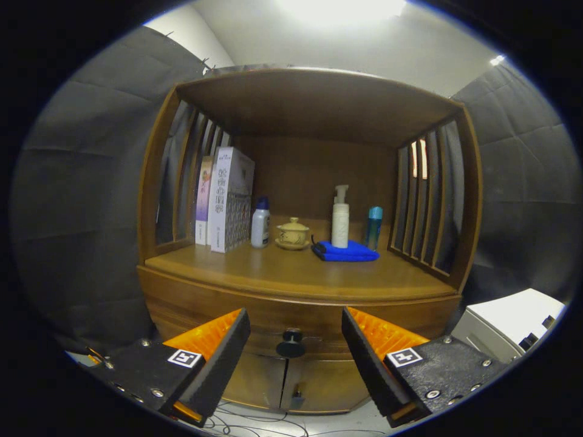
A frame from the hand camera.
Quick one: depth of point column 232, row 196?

41.9cm

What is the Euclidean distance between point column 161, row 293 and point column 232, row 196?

27.0cm

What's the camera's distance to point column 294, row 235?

46.7cm

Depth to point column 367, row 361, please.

7.1cm

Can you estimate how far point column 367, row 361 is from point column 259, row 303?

19.3cm

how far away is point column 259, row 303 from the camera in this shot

24.0cm

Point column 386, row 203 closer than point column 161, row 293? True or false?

false

